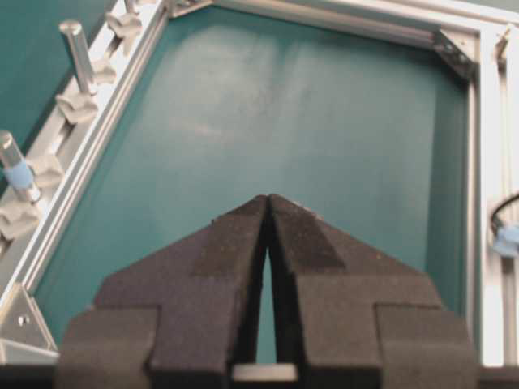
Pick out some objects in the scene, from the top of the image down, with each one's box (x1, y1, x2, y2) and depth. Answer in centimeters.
silver aluminum frame: [0, 0, 519, 366], 38.6 cm
metal cylindrical rod: [59, 20, 97, 95], 29.3 cm
metal corner bracket: [434, 29, 478, 81], 38.9 cm
metal cylindrical rod: [0, 130, 41, 203], 26.2 cm
metal corner bracket: [0, 284, 58, 365], 25.4 cm

